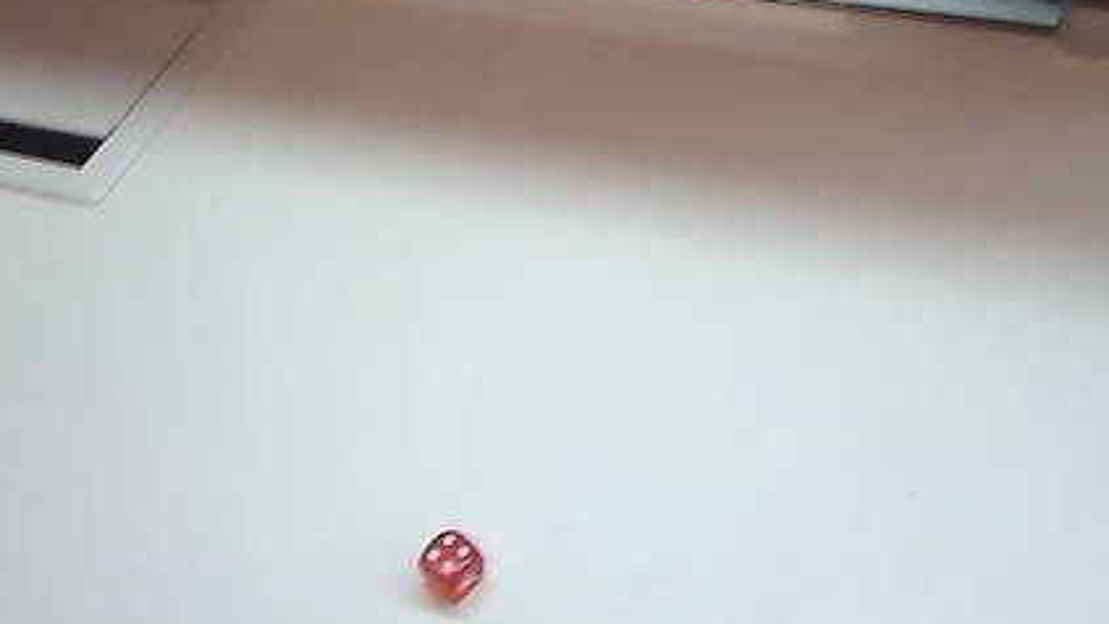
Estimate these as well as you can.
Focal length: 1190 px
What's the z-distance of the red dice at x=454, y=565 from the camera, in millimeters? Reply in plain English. The range from the camera to the red dice at x=454, y=565 is 289 mm.
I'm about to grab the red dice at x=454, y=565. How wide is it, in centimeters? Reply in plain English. The width of the red dice at x=454, y=565 is 1.6 cm.
